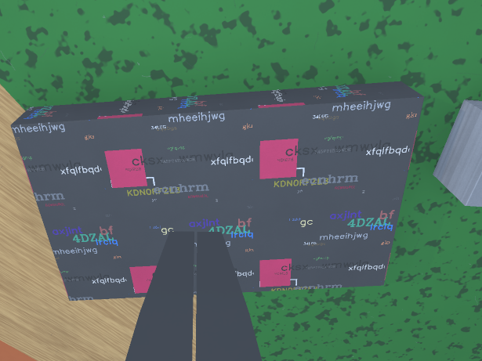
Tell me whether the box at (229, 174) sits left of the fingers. No.
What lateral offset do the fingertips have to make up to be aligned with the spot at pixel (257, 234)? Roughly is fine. Right by 39 millimetres.
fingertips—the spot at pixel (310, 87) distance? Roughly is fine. 154 millimetres.
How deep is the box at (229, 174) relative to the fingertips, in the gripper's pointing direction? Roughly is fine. 110 millimetres.
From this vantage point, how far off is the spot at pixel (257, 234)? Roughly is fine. 255 millimetres.
